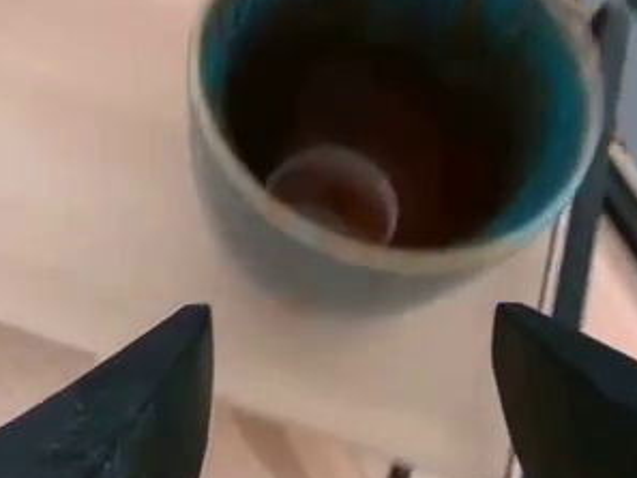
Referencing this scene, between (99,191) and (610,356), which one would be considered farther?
(99,191)

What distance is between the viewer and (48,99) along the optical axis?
269mm

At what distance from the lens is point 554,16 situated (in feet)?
0.554

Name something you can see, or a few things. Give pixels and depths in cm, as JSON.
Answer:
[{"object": "dark mug", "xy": [389, 110], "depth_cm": 23.9}]

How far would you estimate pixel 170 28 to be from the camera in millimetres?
287

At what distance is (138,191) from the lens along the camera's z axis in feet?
0.866

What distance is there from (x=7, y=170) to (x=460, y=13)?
17.4 cm

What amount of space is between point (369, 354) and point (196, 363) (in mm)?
174

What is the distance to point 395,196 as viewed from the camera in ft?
0.856

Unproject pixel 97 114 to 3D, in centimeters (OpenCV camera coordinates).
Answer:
(-8.8, -4.9, 27.1)

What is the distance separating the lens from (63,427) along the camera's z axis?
66 mm

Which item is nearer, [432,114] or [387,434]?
[432,114]

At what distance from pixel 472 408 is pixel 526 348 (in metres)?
0.175

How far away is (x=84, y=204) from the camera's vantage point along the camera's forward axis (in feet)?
0.850

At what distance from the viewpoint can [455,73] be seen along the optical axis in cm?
21.0

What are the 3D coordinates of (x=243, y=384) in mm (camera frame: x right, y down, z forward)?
(-27, 51, 248)

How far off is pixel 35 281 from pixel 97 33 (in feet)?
0.350

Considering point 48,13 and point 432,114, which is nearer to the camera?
point 432,114
